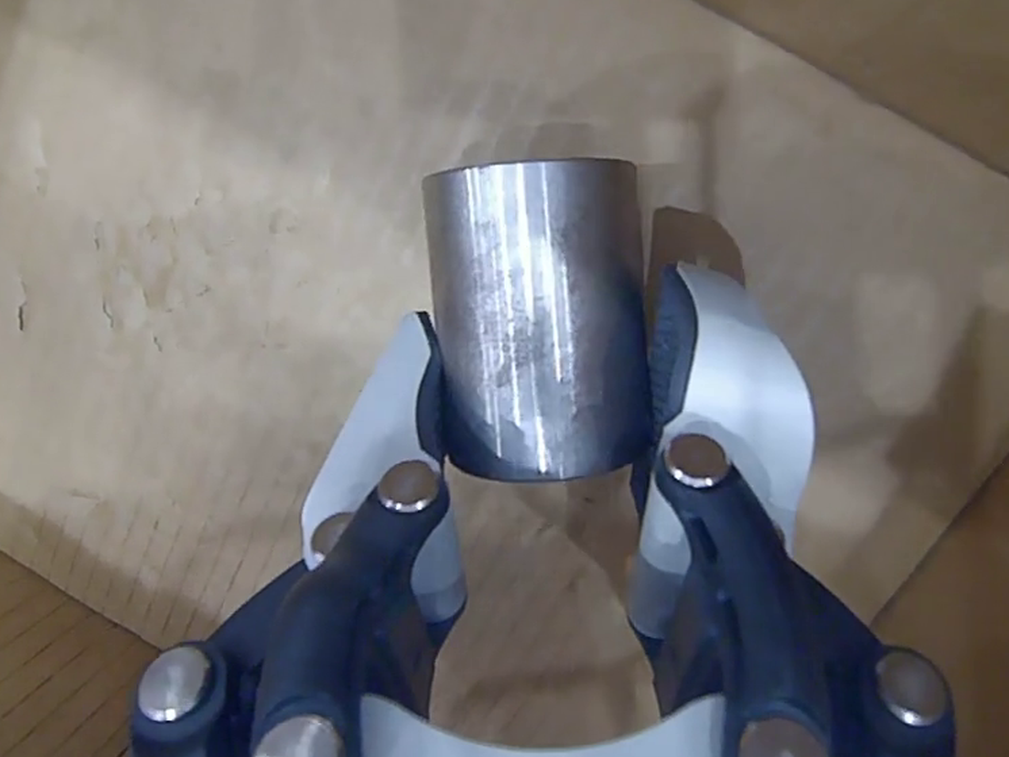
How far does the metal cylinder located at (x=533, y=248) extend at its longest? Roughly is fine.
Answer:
5 cm
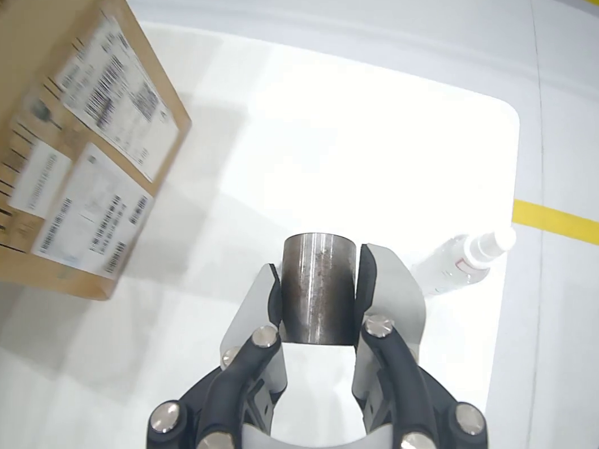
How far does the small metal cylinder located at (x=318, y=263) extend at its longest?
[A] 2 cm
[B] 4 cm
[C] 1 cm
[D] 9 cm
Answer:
B
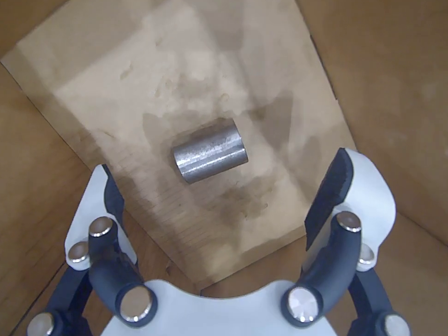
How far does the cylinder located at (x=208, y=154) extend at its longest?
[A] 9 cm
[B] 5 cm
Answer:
B
